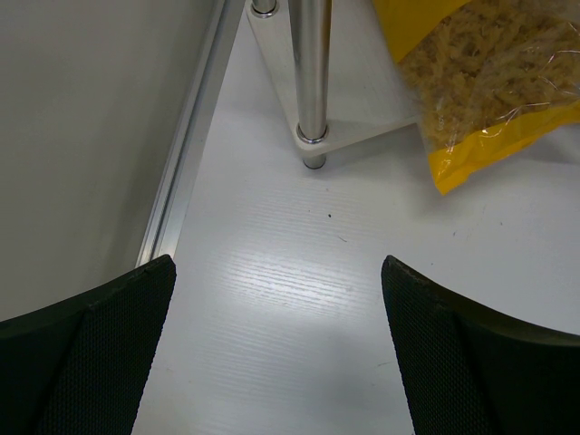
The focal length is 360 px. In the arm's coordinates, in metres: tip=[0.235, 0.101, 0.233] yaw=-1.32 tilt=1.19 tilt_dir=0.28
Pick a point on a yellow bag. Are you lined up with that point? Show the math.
Yellow bag: at (490, 65)
Where the gripper would land if lowered vertically: (300, 302)
Error right in the picture ~ 0.166 m
Error up in the picture ~ 0.185 m
Picture right, in the arm's axes = (cos(yaw), sin(yaw)) = (cos(-1.32), sin(-1.32)) = (0.248, -0.969)
Picture up, in the arm's axes = (-sin(yaw), cos(yaw)) = (0.969, 0.248)
Move = error right * picture right + error up * picture up = 0.166 * (0.248, -0.969) + 0.185 * (0.969, 0.248) = (0.220, -0.115) m
New position = tip + move = (0.235, 0.101) + (0.220, -0.115) = (0.455, -0.014) m
Length of the move = sqrt(0.220**2 + (-0.115)**2) = 0.248 m
Lined up (within 0.02 m)? 0.248 >= 0.02, so no
